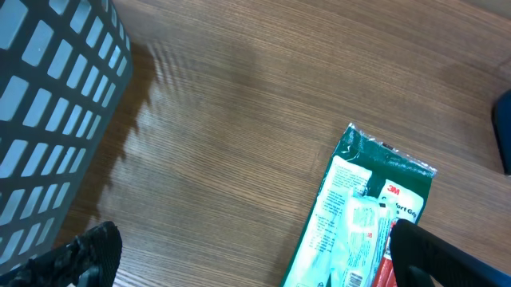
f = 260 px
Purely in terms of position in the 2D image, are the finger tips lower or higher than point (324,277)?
higher
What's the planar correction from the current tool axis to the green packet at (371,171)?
right by 14.5 centimetres / down by 10.1 centimetres
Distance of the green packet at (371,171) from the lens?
32.4 centimetres
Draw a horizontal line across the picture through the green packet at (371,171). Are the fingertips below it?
yes
